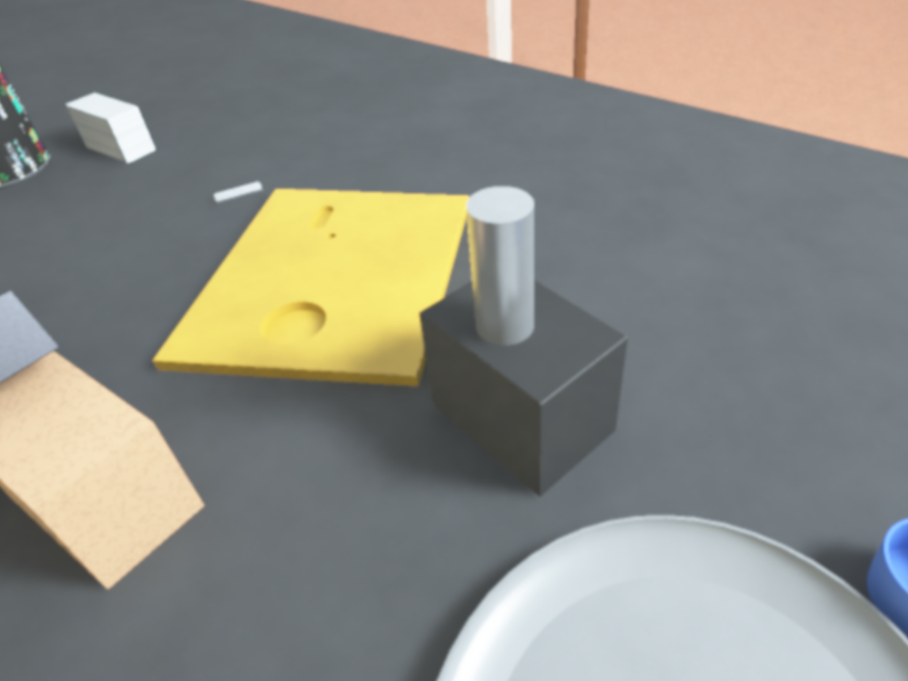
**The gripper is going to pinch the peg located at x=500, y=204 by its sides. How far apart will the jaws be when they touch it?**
1.0 inches

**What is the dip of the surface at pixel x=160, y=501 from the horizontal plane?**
90°

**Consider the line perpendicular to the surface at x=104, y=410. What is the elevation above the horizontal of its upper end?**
90°

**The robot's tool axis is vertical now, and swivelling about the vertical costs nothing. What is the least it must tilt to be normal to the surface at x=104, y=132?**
90°

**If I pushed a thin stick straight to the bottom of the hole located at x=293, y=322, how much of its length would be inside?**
0.3 inches

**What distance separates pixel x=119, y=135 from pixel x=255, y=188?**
5.3 inches

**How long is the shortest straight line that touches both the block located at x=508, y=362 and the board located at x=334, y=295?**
0.6 inches

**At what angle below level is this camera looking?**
43°

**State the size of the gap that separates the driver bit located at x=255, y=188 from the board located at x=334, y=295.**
0.7 inches

